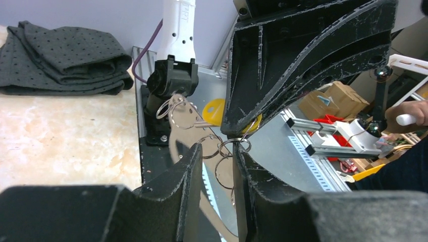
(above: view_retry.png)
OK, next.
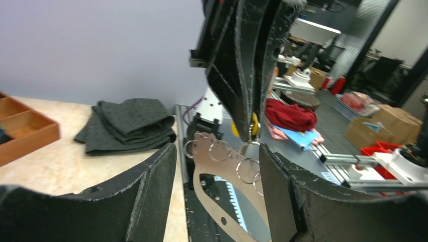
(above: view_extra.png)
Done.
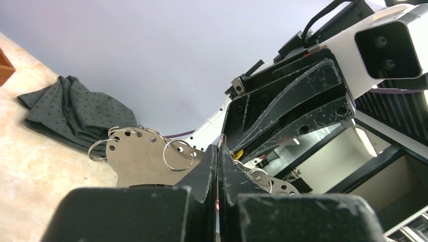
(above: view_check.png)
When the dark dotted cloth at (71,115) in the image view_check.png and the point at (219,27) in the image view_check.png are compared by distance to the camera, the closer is the dark dotted cloth at (71,115) in the image view_check.png.
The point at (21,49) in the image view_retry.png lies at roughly 44 cm from the camera.
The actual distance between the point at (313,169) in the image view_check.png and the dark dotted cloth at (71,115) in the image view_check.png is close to 469 cm.
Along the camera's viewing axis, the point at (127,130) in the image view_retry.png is 45 cm out.
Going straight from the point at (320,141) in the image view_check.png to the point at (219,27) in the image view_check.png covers 448 cm.
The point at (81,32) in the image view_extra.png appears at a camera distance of 64 cm.
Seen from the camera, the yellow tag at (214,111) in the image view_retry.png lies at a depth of 16 cm.
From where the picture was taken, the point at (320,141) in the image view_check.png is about 455 cm away.
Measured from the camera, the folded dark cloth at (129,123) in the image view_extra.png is 61 cm away.
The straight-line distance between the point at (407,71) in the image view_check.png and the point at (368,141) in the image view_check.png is 510 cm.
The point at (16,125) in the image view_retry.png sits 35 cm from the camera.
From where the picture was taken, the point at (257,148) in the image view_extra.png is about 19 cm away.
